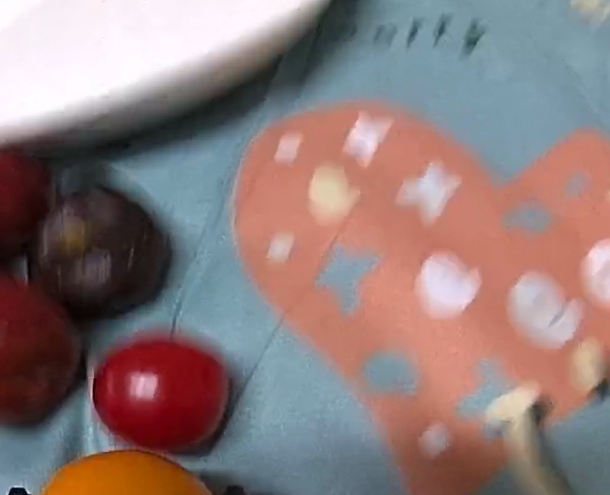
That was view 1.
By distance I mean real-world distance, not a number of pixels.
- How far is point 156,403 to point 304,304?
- 5.0 cm.
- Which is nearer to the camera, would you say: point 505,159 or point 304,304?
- Point 304,304.
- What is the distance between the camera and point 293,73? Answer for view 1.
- 21.9 cm.
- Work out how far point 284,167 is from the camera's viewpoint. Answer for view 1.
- 18.6 cm.
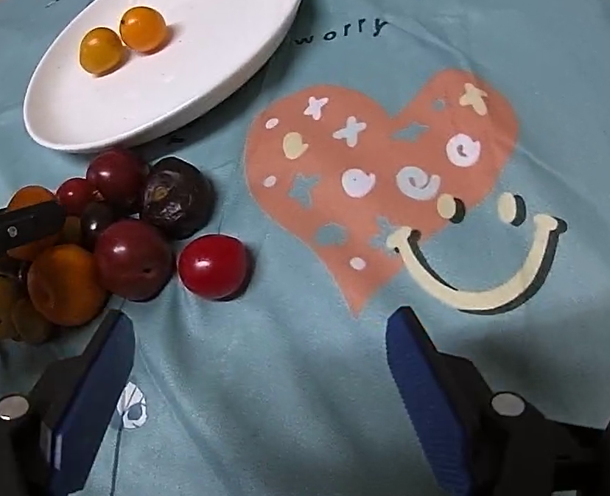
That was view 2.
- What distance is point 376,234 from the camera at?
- 20.7 cm.
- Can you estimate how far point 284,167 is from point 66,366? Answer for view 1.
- 9.5 cm.
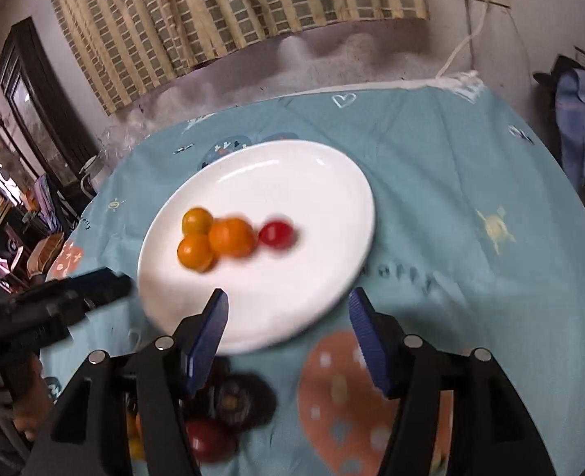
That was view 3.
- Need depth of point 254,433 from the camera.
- 14.4 cm.
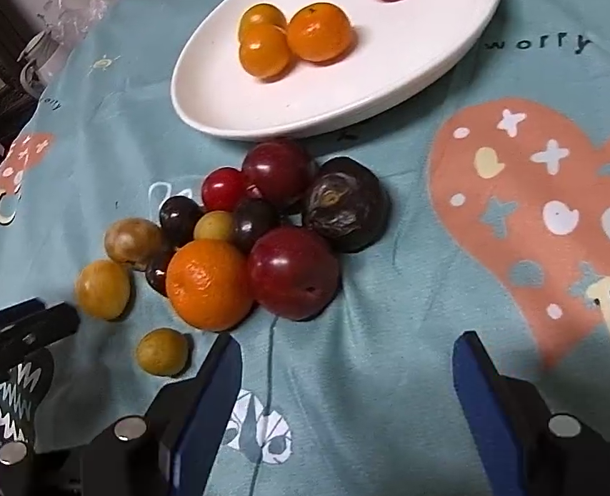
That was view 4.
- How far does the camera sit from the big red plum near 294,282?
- 18.7 cm.
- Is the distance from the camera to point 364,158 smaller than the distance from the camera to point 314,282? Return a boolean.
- False
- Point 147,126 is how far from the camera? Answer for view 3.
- 106.6 cm.
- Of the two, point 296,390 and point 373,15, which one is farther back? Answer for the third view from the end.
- Point 373,15.
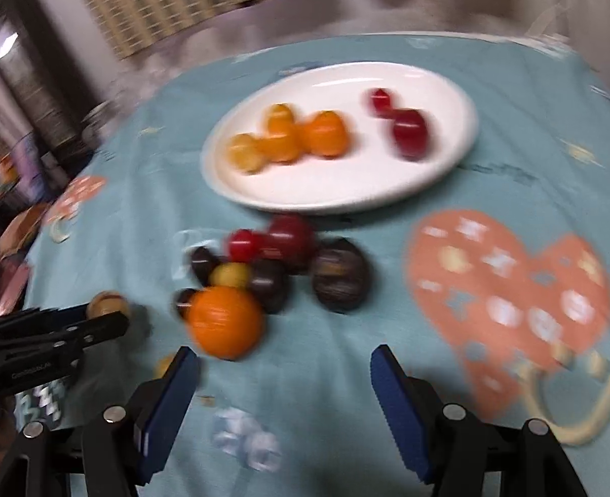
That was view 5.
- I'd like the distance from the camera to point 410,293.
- 18.1 cm.
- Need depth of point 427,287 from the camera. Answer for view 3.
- 16.8 cm.
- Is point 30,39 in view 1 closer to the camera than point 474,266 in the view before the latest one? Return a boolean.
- False
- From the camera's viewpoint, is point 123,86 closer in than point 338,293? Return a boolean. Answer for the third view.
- False
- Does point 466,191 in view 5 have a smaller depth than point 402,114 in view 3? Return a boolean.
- True
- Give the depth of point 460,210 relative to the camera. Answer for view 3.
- 19.3 cm.
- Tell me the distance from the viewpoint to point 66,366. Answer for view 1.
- 13.3 cm.
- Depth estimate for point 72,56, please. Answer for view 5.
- 102.8 cm.
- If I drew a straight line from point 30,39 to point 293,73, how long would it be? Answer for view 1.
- 14.4 cm.
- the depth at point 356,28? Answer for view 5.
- 83.6 cm.
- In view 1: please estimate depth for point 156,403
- 12.1 cm.
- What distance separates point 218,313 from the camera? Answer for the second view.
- 21.6 cm.
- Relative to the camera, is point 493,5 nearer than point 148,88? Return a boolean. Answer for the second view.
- True
